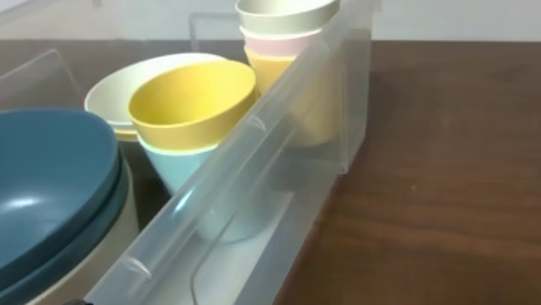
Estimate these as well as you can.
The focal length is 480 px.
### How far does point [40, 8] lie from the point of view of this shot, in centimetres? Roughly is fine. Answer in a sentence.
The z-distance from the camera to point [40, 8] is 41 centimetres.

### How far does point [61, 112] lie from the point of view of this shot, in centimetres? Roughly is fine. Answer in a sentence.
The z-distance from the camera to point [61, 112] is 31 centimetres.

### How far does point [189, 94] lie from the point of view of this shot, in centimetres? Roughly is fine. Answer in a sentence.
The z-distance from the camera to point [189, 94] is 31 centimetres.

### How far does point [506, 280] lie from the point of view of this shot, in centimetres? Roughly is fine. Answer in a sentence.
The z-distance from the camera to point [506, 280] is 27 centimetres.

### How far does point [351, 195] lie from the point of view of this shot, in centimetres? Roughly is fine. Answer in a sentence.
The z-distance from the camera to point [351, 195] is 36 centimetres.

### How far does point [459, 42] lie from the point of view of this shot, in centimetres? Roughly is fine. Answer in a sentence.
The z-distance from the camera to point [459, 42] is 55 centimetres.

